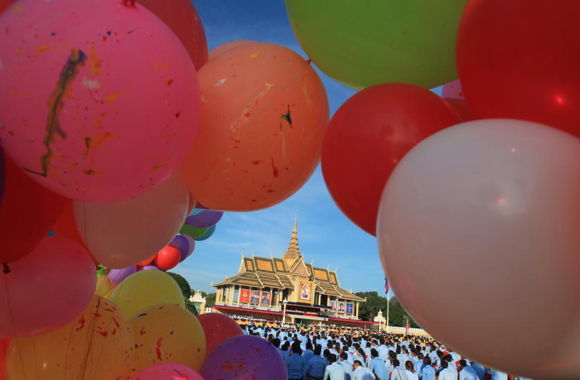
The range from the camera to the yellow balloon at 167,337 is 1.9 metres.
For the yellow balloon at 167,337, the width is 0.3 metres.
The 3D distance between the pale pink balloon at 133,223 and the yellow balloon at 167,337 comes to 0.5 metres.
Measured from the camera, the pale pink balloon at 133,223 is 1.6 metres away.
